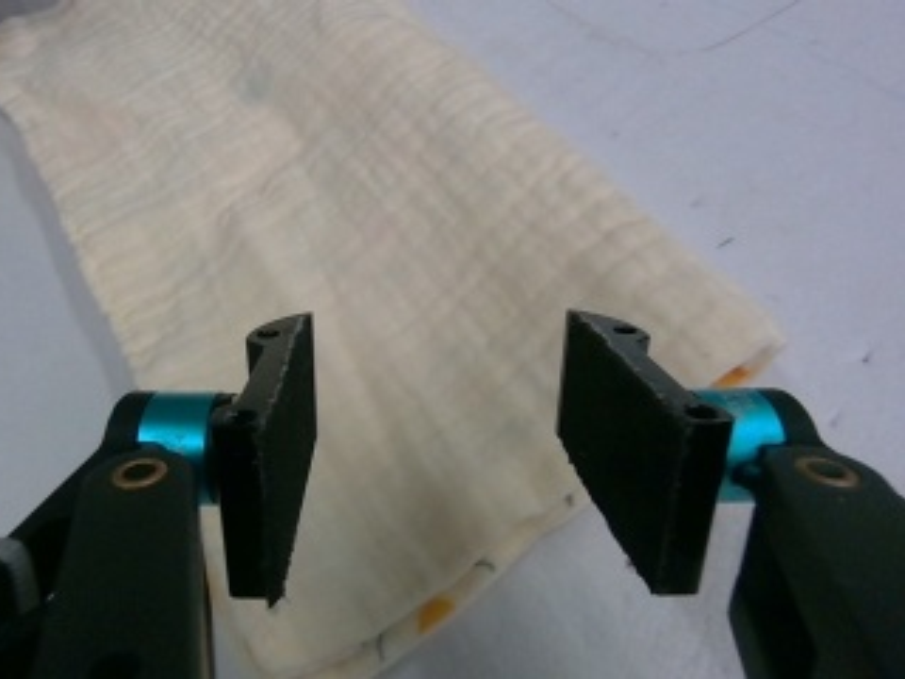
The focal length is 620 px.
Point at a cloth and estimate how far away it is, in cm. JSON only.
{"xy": [371, 241], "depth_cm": 17.5}
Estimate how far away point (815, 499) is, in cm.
6.1
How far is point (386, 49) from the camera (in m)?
0.193
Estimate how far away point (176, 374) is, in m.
0.170
